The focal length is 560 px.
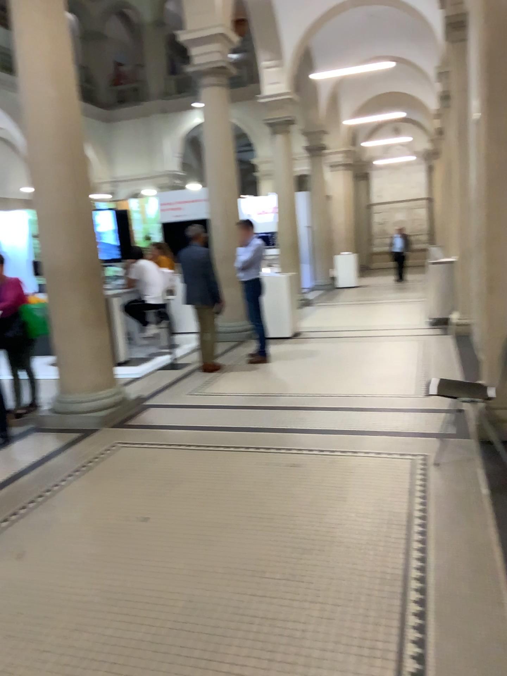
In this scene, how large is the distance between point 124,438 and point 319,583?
251 cm

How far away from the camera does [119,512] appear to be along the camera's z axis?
3285 millimetres

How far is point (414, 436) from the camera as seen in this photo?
164 inches

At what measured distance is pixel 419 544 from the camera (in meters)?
2.70

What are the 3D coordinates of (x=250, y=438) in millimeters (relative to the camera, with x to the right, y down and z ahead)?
(-29, 806, 4406)

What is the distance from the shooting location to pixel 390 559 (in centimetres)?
259

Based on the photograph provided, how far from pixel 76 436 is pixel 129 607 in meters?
2.50

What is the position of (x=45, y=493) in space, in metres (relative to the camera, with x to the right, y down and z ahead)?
(-1.36, 1.02, 3.62)

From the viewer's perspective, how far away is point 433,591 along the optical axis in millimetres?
2340

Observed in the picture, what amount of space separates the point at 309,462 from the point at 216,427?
111 cm

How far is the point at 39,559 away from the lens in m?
2.85

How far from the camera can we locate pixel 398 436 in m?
4.20

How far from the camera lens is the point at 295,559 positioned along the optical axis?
265 cm

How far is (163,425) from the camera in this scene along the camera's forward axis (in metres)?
4.84

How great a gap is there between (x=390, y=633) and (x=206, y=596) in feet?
2.59

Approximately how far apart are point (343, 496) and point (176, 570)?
1.09 m

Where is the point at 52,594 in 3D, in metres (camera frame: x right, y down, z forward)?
(-0.92, 1.18, 2.55)
